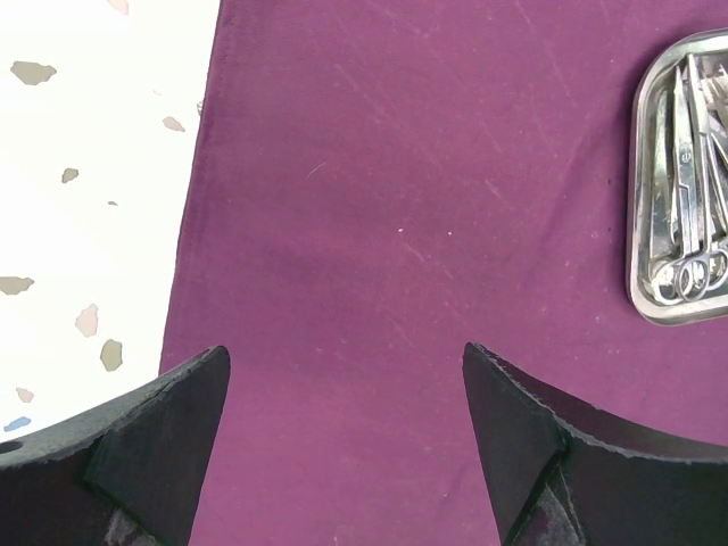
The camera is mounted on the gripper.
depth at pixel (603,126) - 24.1 cm.
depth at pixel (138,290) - 23.9 cm.
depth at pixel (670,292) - 27.2 cm.
